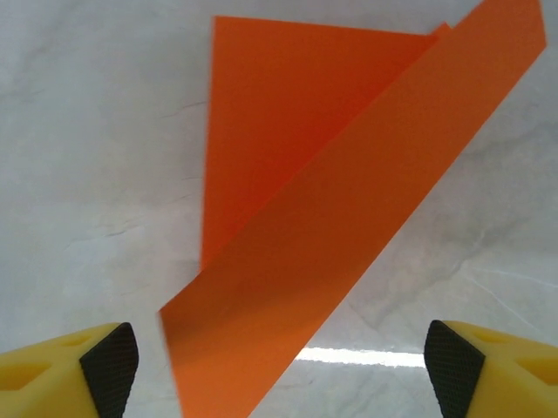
Would you say point column 138, row 389 lies more than 8.3 inches from where the camera is?
no
point column 54, row 352 further than 6 inches from cam
no
Please report the distance between the lens and point column 98, row 60. Round it. Tell me briefly.
Looks like 5 inches.
Please determine whether point column 553, row 112 is closer to the camera than point column 179, row 243.
yes
What's the depth of point column 164, row 252 in this frame? Round it. Tell me briefly.
Roughly 6 inches from the viewpoint.
How far is point column 54, row 352 to point column 553, row 112? Round it. Tell me briefly.
Close to 6 inches.
